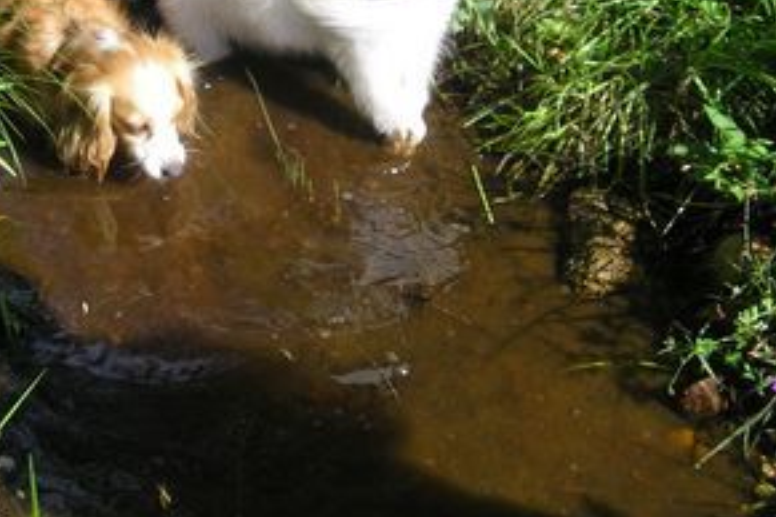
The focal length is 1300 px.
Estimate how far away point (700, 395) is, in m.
3.049
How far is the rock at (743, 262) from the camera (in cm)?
325.2
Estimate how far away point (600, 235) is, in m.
3.434
